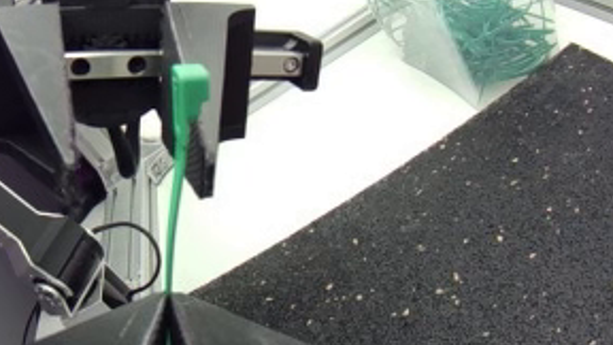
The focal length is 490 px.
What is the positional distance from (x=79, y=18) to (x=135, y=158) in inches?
4.23

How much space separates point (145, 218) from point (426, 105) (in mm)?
417

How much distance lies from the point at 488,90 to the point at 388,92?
0.557 feet

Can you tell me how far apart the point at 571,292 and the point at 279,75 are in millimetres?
281

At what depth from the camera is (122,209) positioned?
2.309ft

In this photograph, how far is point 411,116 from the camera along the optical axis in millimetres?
596

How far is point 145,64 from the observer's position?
0.528 ft

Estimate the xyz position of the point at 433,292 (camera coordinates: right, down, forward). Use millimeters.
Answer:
(108, 96, 382)

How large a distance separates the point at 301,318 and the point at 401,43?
0.411 metres

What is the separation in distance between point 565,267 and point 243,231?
1.232 ft

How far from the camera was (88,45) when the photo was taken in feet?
0.518

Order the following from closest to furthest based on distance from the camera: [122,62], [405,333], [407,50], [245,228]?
1. [122,62]
2. [405,333]
3. [245,228]
4. [407,50]

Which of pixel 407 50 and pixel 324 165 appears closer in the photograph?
pixel 324 165

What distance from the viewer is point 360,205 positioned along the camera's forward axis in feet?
1.653

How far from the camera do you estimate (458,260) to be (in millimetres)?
393

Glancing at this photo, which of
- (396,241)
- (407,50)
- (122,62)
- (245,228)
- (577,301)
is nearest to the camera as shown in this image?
(122,62)

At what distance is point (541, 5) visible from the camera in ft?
1.590

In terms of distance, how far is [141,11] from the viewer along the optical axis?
159 mm

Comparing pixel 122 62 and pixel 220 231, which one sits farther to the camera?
pixel 220 231

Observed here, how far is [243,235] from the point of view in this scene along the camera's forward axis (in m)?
0.577

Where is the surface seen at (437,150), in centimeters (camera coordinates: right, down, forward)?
(14.2, -2.3, 50.8)

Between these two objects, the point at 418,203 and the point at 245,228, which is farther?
the point at 245,228

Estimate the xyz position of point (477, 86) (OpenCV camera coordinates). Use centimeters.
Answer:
(19.5, -9.3, 51.2)
